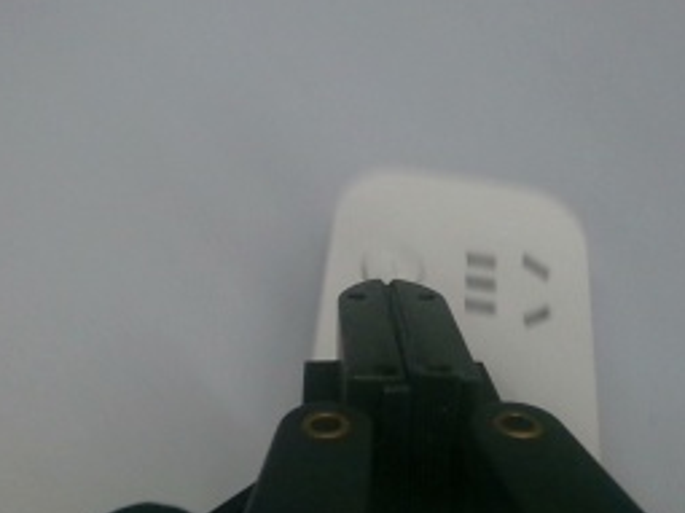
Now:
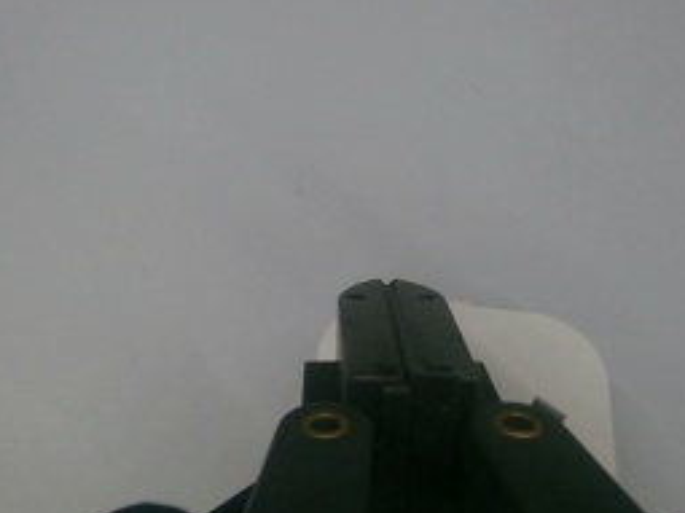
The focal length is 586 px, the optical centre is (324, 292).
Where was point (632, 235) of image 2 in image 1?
[608, 131]
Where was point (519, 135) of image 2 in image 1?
[510, 37]
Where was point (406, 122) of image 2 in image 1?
[406, 16]
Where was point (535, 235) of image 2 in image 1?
[522, 125]
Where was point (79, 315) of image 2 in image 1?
[89, 170]
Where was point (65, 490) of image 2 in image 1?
[79, 324]
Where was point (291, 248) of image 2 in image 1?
[296, 121]
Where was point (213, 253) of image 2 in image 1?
[221, 121]
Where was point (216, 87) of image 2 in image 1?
out of view
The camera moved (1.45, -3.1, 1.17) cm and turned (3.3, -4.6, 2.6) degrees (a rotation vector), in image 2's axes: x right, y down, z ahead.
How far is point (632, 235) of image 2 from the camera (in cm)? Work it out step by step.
Same point in image 1: (608, 131)
Lens distortion: small
With the camera's turn undone = (608, 131) rotated by (-3.3, 4.6, -2.6) degrees = (656, 147)
Parallax in y = 147 - 235 = -88 px
Pixels from centre = 147 - 292 = -145 px
Depth = (focal length · move down - pixels from centre · move ahead) / parallax = (586 · (-3.1) - (-145) · 1.17) / (-88) = (-1816.6 - (-169.65)) / (-88) = -1646.95 / (-88) = 18.7 cm
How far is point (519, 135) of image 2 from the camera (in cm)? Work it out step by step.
Same point in image 1: (510, 37)
Lens distortion: small
With the camera's turn undone = (510, 37) rotated by (-3.3, 4.6, -2.6) degrees = (547, 61)
Parallax in y = 61 - 135 = -74 px
Pixels from centre = 61 - 292 = -231 px
Depth = (focal length · move down - pixels from centre · move ahead) / parallax = (586 · (-3.1) - (-231) · 1.17) / (-74) = (-1816.6 - (-270.27)) / (-74) = -1546.33 / (-74) = 20.9 cm
